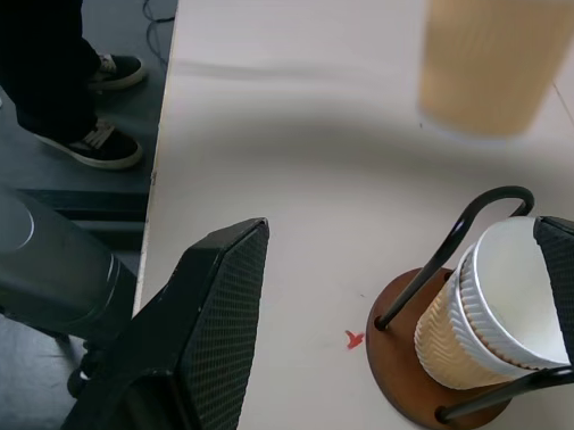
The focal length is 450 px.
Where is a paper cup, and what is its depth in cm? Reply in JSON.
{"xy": [508, 245], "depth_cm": 21.4}
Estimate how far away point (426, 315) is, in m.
0.27
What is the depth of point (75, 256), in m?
0.46
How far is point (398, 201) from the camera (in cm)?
35.7
